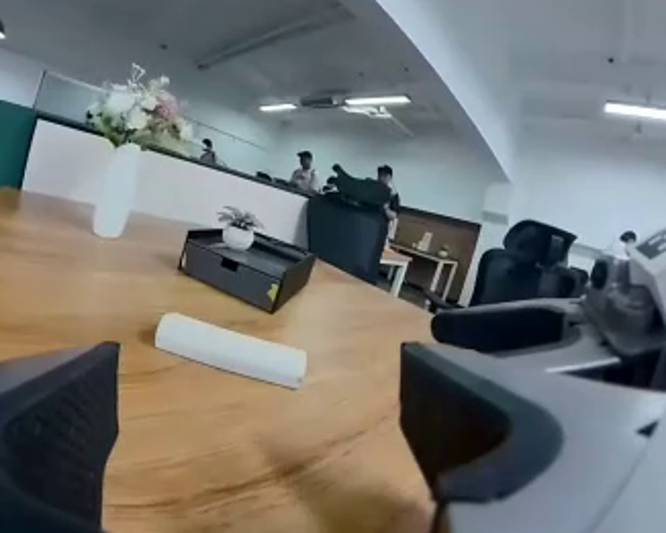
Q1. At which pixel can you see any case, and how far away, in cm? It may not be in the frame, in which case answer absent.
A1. (231,350), 32.4 centimeters

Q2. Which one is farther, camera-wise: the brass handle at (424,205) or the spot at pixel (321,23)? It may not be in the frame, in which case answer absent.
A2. absent

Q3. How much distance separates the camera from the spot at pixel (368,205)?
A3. 150.3 centimeters

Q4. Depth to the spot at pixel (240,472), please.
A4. 20.7 centimeters

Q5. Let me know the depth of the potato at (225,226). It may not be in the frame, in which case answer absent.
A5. absent

